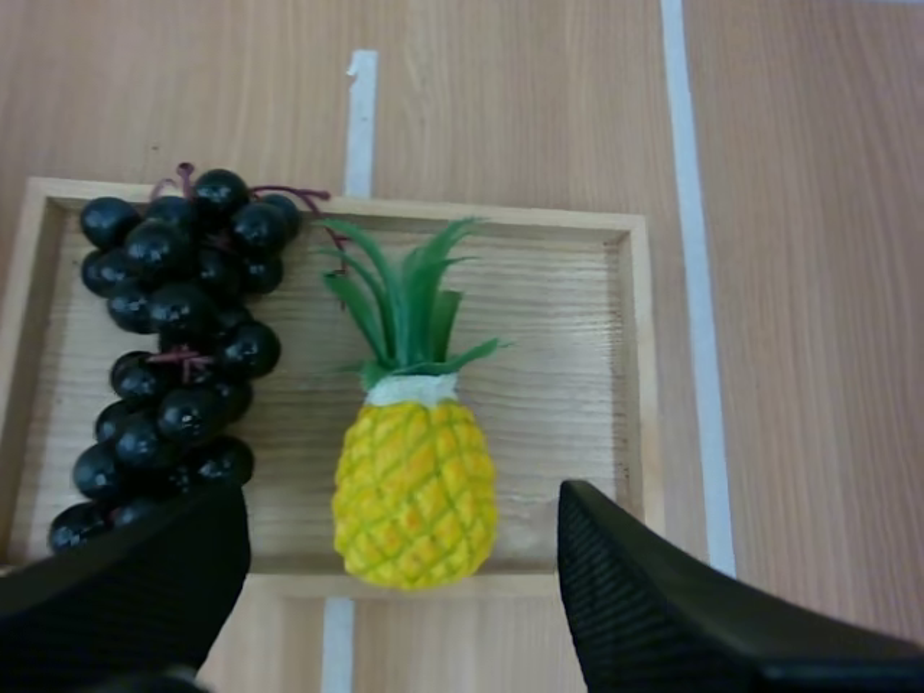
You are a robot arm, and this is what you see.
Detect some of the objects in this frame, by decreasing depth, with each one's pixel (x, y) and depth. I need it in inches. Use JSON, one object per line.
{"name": "wooden tray", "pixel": [573, 394], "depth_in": 9.7}
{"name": "black grape bunch", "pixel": [182, 272], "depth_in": 7.3}
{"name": "yellow toy pineapple", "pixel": [415, 506], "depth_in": 6.8}

